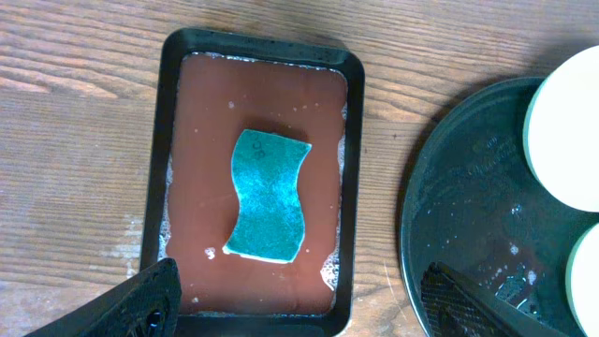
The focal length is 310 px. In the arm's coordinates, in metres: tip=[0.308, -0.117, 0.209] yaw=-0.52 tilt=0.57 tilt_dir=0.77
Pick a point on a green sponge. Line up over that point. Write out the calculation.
Green sponge: at (270, 195)
Going straight down, the gripper lands at: (263, 223)
Gap right in the image ≈ 0.006 m
Gap up in the image ≈ 0.026 m
Image right, in the arm's axes = (cos(yaw), sin(yaw)) = (cos(-0.52), sin(-0.52)) = (0.868, -0.497)
Image up, in the arm's axes = (-sin(yaw), cos(yaw)) = (0.497, 0.868)
Move = gap right · image right + gap up · image up = 0.006 · (0.868, -0.497) + 0.026 · (0.497, 0.868) = (0.018, 0.020) m
Target = tip + move = (0.308, -0.117) + (0.018, 0.020) = (0.326, -0.097) m
Distance to move = √(0.018² + 0.020²) = 0.027 m
Lined up to begin with (within 0.02 m)? 0.027 ≥ 0.02, so no
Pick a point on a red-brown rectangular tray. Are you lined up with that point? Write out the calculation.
Red-brown rectangular tray: at (196, 140)
Going straight down, the gripper lands at: (263, 223)
Gap right in the image ≈ -0.066 m
Gap up in the image ≈ 0.077 m
Image right, in the arm's axes = (cos(yaw), sin(yaw)) = (cos(-0.52), sin(-0.52)) = (0.868, -0.497)
Image up, in the arm's axes = (-sin(yaw), cos(yaw)) = (0.497, 0.868)
Move = gap right · image right + gap up · image up = -0.066 · (0.868, -0.497) + 0.077 · (0.497, 0.868) = (-0.019, 0.100) m
Target = tip + move = (0.308, -0.117) + (-0.019, 0.100) = (0.289, -0.017) m
Distance to move = √((-0.019)² + 0.100²) = 0.102 m
Lined up (within 0.02 m)? 0.102 ≥ 0.02, so no
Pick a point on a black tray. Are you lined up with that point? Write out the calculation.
Black tray: at (468, 187)
Going straight down, the gripper lands at: (263, 223)
Gap right in the image ≈ 0.228 m
Gap up in the image ≈ 0.037 m
Image right, in the arm's axes = (cos(yaw), sin(yaw)) = (cos(-0.52), sin(-0.52)) = (0.868, -0.497)
Image up, in the arm's axes = (-sin(yaw), cos(yaw)) = (0.497, 0.868)
Move = gap right · image right + gap up · image up = 0.228 · (0.868, -0.497) + 0.037 · (0.497, 0.868) = (0.216, -0.081) m
Target = tip + move = (0.308, -0.117) + (0.216, -0.081) = (0.524, -0.198) m
Distance to move = √(0.216² + (-0.081)²) = 0.231 m
Lined up (within 0.02 m)? 0.231 ≥ 0.02, so no
